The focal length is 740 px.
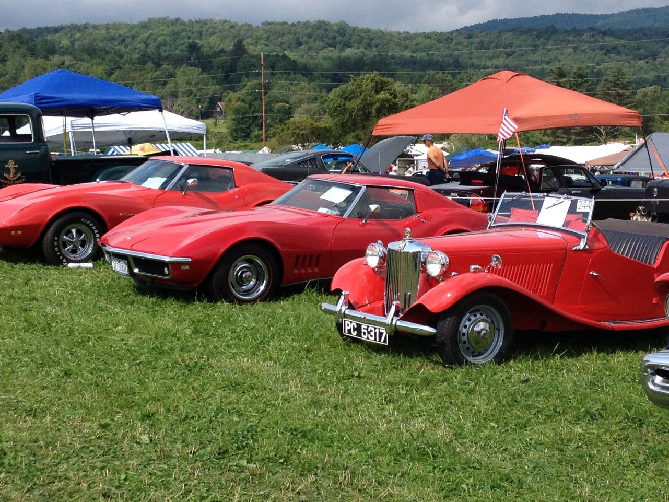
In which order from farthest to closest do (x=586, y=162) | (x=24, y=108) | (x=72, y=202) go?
(x=586, y=162)
(x=24, y=108)
(x=72, y=202)

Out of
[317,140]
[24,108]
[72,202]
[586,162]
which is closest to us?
[72,202]

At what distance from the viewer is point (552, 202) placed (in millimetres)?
6720

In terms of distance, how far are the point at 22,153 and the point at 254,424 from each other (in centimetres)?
906

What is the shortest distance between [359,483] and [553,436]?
134 cm

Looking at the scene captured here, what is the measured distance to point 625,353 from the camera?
6.29 metres

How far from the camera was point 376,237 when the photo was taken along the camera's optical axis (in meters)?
8.19

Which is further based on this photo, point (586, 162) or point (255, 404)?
point (586, 162)

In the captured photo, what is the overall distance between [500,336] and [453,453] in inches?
75.8

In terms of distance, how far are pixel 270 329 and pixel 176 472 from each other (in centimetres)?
283

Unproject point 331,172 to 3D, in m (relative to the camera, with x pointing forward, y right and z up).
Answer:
(14.33, -0.06, 1.53)

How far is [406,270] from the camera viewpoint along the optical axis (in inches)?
236

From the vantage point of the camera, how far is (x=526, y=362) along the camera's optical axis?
19.3ft

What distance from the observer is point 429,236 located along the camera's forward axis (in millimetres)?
8396

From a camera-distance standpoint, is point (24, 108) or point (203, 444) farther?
point (24, 108)

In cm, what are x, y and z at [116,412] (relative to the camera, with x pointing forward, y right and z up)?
(453, -133, -99)

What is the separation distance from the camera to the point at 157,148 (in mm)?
28603

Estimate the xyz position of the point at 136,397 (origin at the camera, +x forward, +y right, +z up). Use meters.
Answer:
(4.77, -1.28, -0.95)

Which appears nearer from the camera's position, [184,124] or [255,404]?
[255,404]

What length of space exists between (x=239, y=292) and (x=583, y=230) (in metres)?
3.45

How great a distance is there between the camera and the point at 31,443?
13.2 feet

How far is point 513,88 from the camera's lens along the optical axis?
1276cm

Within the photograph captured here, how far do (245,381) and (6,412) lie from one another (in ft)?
5.05
